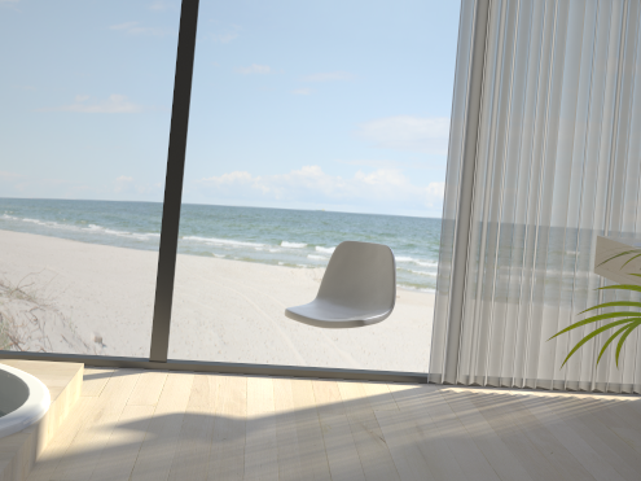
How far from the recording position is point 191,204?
15571 mm

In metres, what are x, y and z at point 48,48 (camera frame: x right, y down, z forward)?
(-3.45, -2.46, 14.95)

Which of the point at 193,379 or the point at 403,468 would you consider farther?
the point at 193,379

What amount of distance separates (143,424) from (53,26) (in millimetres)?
11367

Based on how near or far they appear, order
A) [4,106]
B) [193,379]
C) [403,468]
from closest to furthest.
1. [403,468]
2. [193,379]
3. [4,106]

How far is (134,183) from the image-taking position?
50.6ft

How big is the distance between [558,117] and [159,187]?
10.7 m

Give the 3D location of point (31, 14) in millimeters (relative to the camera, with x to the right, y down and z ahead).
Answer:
(-3638, -2866, 14841)

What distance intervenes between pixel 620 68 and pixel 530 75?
0.45m

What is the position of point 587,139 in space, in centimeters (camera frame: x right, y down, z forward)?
(127, -48, 535)

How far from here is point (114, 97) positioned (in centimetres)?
1525

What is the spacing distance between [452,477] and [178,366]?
1.81 m

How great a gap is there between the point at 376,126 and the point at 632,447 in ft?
37.0

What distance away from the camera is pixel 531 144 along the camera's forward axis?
5.28 meters

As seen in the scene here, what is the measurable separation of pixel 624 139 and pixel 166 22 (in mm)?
10828

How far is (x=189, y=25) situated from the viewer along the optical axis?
17.3ft

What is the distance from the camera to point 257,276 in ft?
51.7

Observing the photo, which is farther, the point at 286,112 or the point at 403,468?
the point at 286,112

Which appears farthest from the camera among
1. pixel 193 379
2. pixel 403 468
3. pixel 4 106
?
pixel 4 106

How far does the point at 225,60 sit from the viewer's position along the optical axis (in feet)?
50.7

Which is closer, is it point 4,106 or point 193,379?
point 193,379

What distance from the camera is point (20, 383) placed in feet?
14.2

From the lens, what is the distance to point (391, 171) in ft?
51.1
